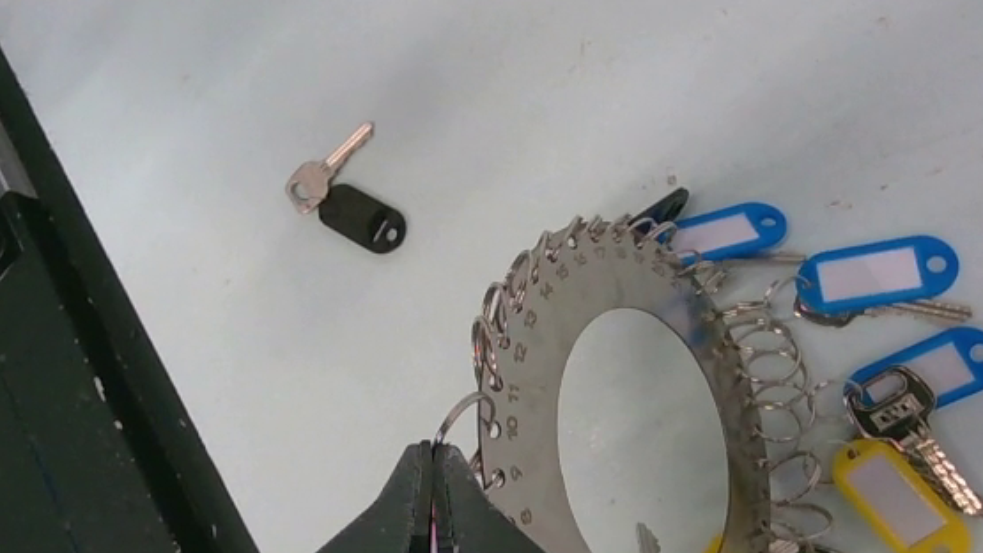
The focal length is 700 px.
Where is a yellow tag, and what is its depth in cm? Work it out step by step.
Position in the image: (921, 529)
Edge pixels: (875, 529), (926, 482)
Apparent size = √((926 − 875)² + (529 − 482)²) = 69 px
Physical size ≈ 2.2 cm
Distance from the camera = focal length × physical size ÷ apparent size = 700 × 2.2 ÷ 69 = 22.3 cm
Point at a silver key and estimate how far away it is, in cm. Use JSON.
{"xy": [309, 186], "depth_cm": 33.6}
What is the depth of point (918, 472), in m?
0.23
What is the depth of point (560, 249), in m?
0.19
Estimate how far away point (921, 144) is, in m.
0.24
